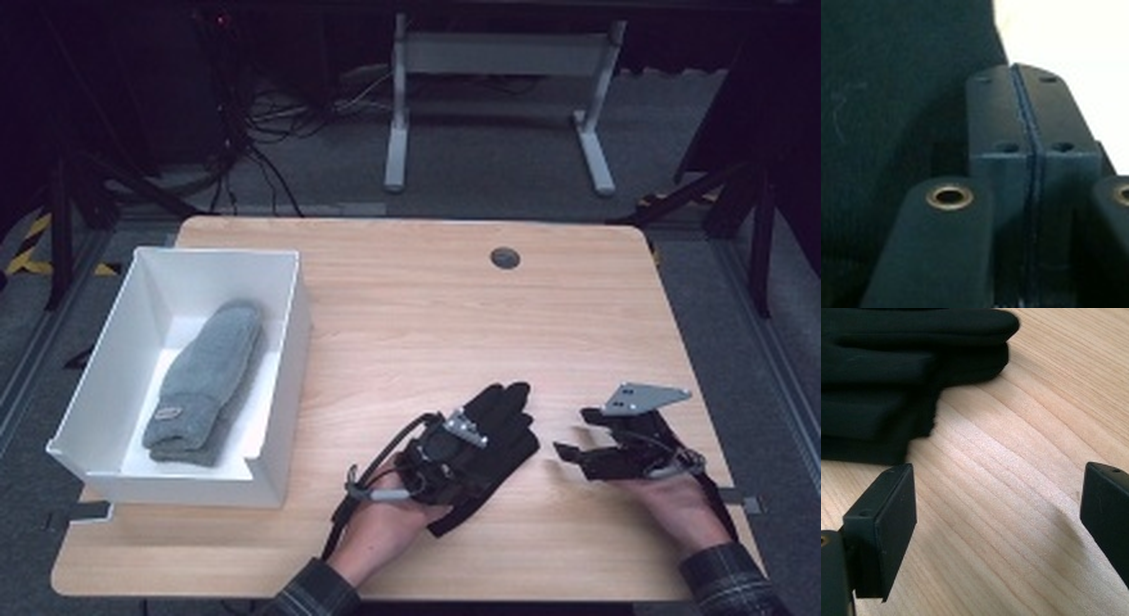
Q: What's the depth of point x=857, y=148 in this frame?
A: 110 millimeters
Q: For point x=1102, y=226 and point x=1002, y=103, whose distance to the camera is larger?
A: point x=1002, y=103
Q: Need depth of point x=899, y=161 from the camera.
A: 111 millimeters
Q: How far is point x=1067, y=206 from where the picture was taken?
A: 86 millimeters
